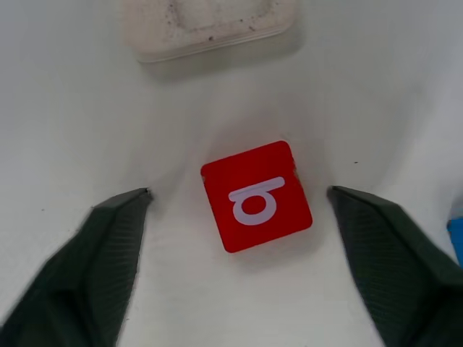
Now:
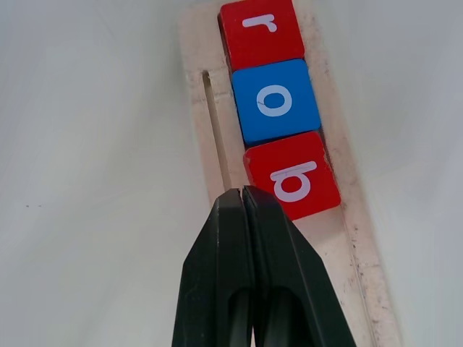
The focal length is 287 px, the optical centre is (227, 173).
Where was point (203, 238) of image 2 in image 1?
on the gripper
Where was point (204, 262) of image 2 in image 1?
on the gripper
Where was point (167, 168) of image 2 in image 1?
out of view
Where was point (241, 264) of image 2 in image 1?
on the gripper
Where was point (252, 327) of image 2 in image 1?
on the gripper
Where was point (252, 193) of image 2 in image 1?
on the gripper
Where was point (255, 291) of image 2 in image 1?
on the gripper
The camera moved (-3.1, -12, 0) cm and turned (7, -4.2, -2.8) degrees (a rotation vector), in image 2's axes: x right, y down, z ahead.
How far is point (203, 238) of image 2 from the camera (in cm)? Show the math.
Match in image 1: it moves with the camera, so can't triangulate
Depth ≈ 7.0 cm
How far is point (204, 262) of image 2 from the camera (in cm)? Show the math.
Match in image 1: it moves with the camera, so can't triangulate
Depth ≈ 6.3 cm
